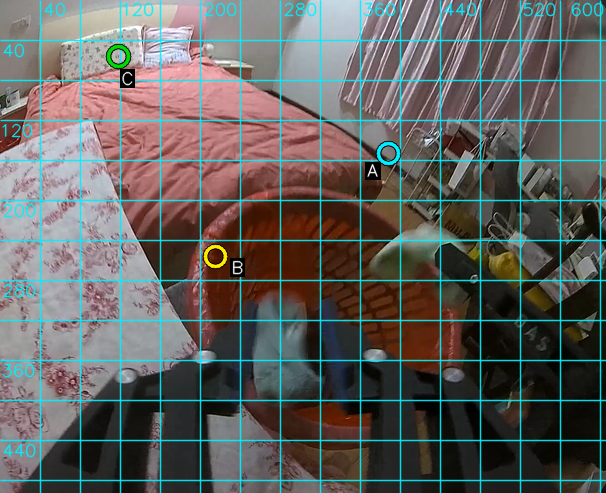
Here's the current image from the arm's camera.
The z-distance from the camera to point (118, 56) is 115 cm.
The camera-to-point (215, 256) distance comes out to 22 cm.
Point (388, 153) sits 227 cm from the camera.
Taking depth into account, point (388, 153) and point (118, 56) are 245 cm apart.
